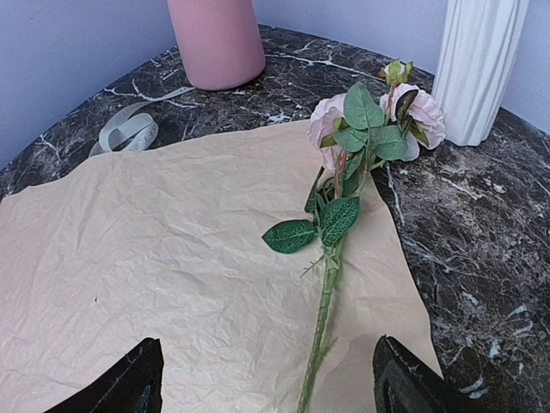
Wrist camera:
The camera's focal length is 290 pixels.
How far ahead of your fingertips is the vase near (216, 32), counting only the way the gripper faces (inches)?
About 12.7 inches.
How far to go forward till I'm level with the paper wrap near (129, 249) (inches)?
About 5.9 inches.
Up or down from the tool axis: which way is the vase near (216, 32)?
Up.
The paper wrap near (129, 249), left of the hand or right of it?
Left.
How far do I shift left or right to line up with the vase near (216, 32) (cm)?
Left by 6.4 centimeters.
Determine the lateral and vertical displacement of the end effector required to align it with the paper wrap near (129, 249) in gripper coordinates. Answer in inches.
Left by 5.1 inches / down by 2.3 inches.
